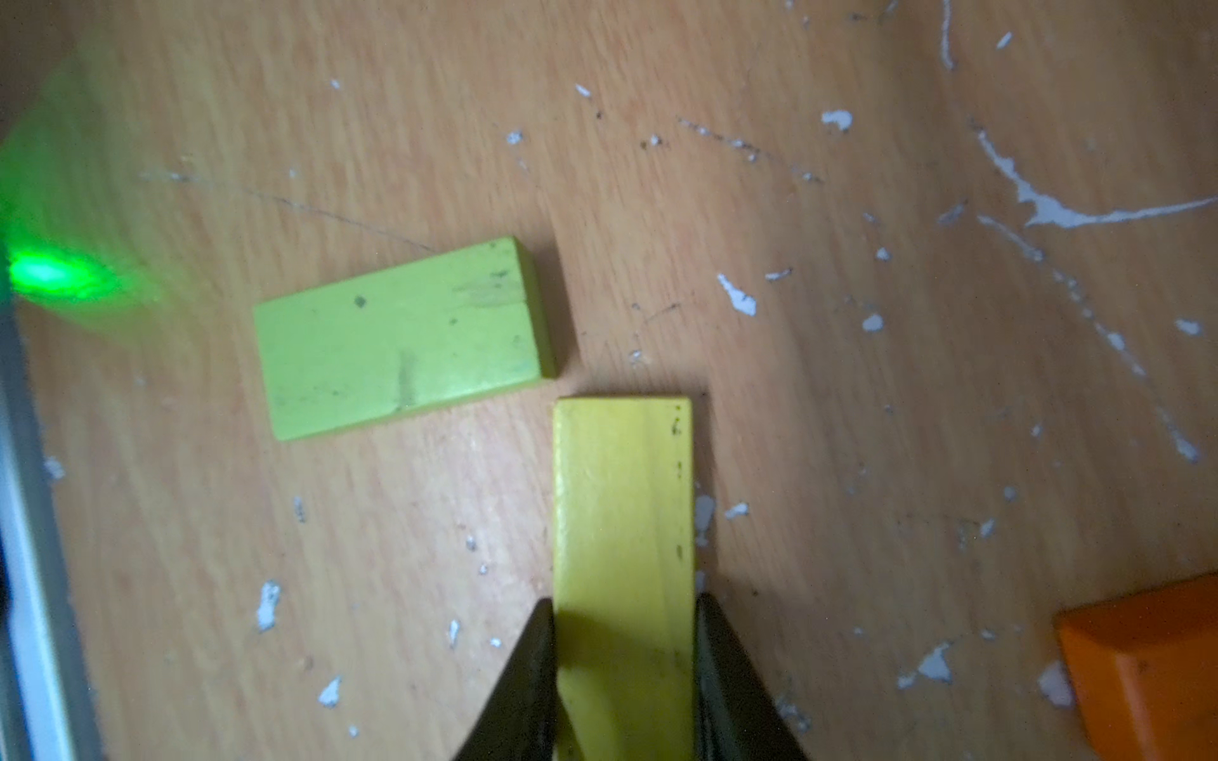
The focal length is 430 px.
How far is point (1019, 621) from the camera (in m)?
0.09
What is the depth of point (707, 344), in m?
0.10
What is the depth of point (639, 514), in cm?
8.5
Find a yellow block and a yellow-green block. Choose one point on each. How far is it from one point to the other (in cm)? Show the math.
Yellow block: pixel (623, 442), depth: about 8.6 cm
Yellow-green block: pixel (420, 337), depth: about 8.8 cm
Difference across the image: about 4.6 cm
Depth difference = 8.8 - 8.6 = 0.2 cm
Distance = sqrt(difference across the image^2 + depth difference^2) = sqrt(4.6^2 + 0.2^2) = 4.6 cm
